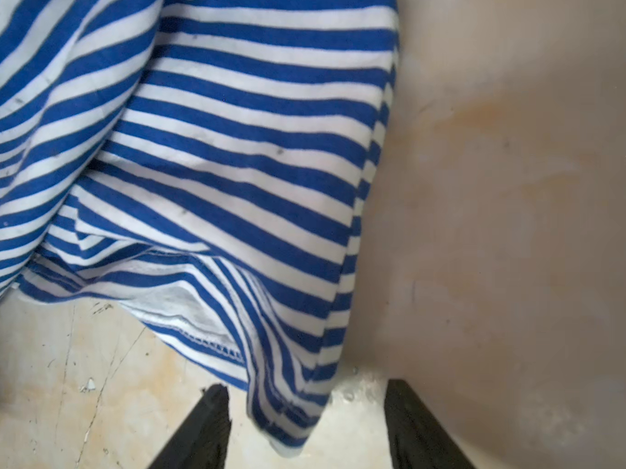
Q: Where is the striped cloth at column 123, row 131 left-right relative to the gripper fingers, and how far, in centimeters?
A: left 6
Q: Up or down in the image to point at the striped cloth?
A: up
Q: Tell me how far into the scene the striped cloth sits, measured from the camera. (in centimeters) Digits only.
A: 11
